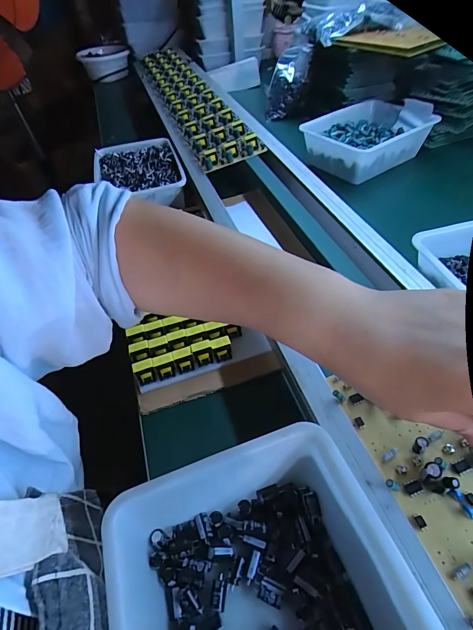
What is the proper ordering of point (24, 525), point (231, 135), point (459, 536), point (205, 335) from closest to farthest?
1. point (24, 525)
2. point (459, 536)
3. point (205, 335)
4. point (231, 135)

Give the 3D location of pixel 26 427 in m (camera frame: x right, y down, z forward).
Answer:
(-0.122, 0.066, 0.204)

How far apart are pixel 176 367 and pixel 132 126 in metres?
0.973

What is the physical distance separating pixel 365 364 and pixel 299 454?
112mm

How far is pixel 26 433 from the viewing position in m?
0.206

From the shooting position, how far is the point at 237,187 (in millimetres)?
589

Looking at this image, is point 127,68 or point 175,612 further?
point 127,68

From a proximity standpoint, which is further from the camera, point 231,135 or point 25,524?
point 231,135

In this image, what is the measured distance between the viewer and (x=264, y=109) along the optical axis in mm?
856

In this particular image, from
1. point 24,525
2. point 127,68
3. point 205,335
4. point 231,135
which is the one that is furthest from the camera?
point 127,68

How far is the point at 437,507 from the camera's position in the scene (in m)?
0.217

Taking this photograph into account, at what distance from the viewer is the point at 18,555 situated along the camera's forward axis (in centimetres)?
16.9

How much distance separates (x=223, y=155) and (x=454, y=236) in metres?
0.350

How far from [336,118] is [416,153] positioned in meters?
0.164

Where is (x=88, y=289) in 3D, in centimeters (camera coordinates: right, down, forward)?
(-9.4, -1.6, 22.3)

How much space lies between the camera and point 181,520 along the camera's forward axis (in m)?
0.253

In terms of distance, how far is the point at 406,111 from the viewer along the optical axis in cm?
65.2

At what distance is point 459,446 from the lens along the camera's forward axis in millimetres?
236

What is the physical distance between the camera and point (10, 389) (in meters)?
0.191

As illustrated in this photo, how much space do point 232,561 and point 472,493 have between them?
6.42 inches

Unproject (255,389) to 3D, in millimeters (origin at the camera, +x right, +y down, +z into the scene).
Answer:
(19, 74, 350)

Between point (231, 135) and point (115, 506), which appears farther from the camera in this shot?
point (231, 135)

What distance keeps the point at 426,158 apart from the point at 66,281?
2.355 feet
